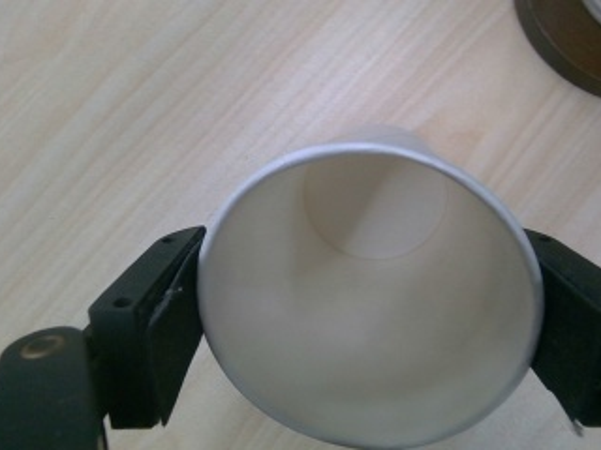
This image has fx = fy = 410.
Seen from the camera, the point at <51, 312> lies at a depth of 7.1 inches.
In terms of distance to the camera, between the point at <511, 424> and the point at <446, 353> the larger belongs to the point at <511, 424>.
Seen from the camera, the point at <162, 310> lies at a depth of 2.8 inches.
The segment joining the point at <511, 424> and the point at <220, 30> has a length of 8.1 inches.
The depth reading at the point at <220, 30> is 7.1 inches.
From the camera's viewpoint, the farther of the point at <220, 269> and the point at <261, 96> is the point at <261, 96>.
